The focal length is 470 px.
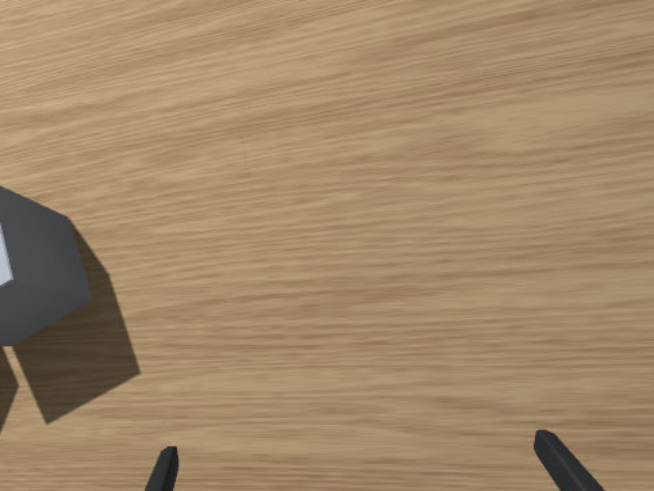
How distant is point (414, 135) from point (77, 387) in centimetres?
19.3

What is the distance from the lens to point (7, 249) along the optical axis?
7.09 inches

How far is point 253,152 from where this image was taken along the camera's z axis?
227mm

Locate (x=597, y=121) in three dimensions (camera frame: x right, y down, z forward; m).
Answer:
(0.110, -0.051, 0.200)

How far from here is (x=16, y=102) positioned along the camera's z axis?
267 mm

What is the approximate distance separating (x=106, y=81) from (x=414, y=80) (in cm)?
17.2

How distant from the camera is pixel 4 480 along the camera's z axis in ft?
0.67

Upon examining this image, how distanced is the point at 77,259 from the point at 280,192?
108mm

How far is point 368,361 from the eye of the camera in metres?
0.19

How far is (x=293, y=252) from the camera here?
0.685 ft

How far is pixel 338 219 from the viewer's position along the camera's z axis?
20.9 cm

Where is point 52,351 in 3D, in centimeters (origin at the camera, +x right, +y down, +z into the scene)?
(-13.3, 5.1, 21.8)

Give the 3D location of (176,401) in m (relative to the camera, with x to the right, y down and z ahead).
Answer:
(-0.066, 0.068, 0.201)

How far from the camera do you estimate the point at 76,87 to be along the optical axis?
0.857 ft

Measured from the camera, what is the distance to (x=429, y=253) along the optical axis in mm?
198
